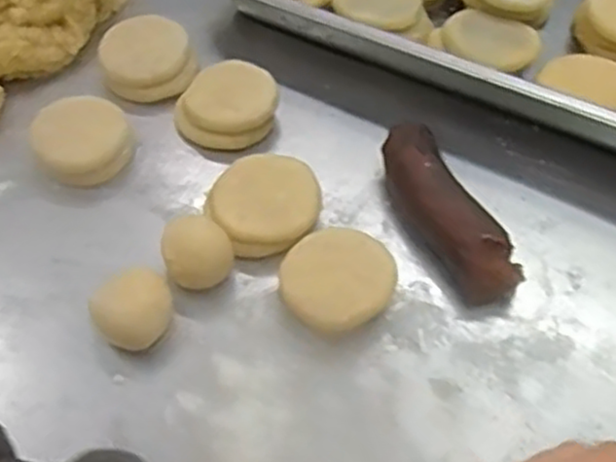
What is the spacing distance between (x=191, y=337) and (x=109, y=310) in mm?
49

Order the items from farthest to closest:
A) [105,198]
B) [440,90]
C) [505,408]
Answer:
[440,90], [105,198], [505,408]

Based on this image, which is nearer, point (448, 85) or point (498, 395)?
point (498, 395)

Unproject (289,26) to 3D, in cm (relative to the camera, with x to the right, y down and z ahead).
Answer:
(-1.4, -15.0, 55.4)

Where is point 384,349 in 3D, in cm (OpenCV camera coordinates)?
(4.2, 6.5, 41.7)

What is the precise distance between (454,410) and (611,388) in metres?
0.085

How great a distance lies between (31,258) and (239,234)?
12.7 cm

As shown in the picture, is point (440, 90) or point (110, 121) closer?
point (110, 121)

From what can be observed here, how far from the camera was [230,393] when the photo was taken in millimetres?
399

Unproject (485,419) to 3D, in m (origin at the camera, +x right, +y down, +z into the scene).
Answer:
(0.091, 0.097, 0.392)

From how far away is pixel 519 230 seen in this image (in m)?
0.463

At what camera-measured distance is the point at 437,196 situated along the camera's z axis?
43.6 centimetres

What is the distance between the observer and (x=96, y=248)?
45.4 cm

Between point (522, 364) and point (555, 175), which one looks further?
point (555, 175)

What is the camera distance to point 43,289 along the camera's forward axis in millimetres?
437

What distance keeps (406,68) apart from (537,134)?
100mm

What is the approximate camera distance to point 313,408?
0.393 m

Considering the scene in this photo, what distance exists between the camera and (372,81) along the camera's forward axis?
547 mm

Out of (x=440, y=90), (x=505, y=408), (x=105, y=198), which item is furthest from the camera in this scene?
(x=440, y=90)

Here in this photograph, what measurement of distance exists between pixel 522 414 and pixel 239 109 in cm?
25.0

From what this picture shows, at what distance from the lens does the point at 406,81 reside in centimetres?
54.1

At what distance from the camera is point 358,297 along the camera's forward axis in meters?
0.411

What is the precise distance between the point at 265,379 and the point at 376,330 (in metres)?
0.069
